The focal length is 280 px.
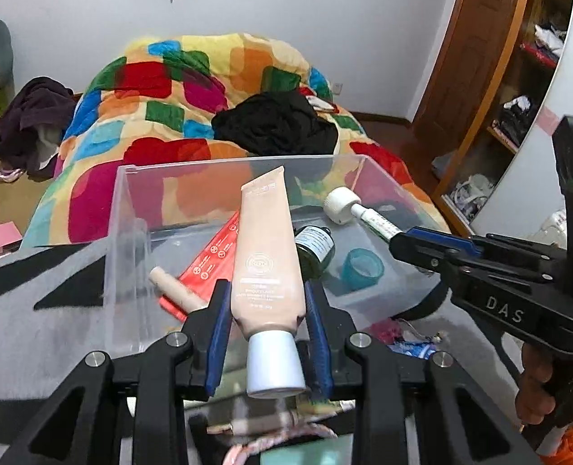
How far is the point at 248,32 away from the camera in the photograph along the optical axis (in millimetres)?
1316

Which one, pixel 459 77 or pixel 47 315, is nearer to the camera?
pixel 47 315

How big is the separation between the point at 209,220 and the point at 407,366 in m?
0.232

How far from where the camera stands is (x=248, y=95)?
29.84 inches

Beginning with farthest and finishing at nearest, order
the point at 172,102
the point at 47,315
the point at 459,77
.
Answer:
1. the point at 459,77
2. the point at 172,102
3. the point at 47,315

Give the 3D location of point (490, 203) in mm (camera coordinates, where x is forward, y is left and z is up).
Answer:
(1135, -1049, 129)

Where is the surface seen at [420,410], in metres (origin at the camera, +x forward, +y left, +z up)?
(0.060, -0.039, -0.051)

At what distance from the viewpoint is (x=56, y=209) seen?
314 mm

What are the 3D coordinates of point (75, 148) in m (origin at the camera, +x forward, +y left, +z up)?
(0.482, 0.487, 0.188)

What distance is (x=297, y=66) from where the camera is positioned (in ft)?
2.629

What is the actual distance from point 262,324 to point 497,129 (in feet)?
5.228

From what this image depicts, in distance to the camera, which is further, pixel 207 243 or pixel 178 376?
pixel 207 243

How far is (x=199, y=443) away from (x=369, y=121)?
2451 mm

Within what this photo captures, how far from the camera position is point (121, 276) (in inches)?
5.65

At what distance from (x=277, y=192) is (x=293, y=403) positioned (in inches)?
5.65

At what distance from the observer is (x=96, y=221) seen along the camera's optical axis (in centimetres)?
31.8

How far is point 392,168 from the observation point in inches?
26.28

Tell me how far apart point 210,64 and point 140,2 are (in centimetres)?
93.9

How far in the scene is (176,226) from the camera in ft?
0.839

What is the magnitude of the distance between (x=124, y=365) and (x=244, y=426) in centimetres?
12.0

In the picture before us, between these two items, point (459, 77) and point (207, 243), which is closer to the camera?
point (207, 243)

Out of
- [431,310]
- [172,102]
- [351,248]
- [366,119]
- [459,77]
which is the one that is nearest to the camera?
[431,310]

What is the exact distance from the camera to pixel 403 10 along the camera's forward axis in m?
1.398
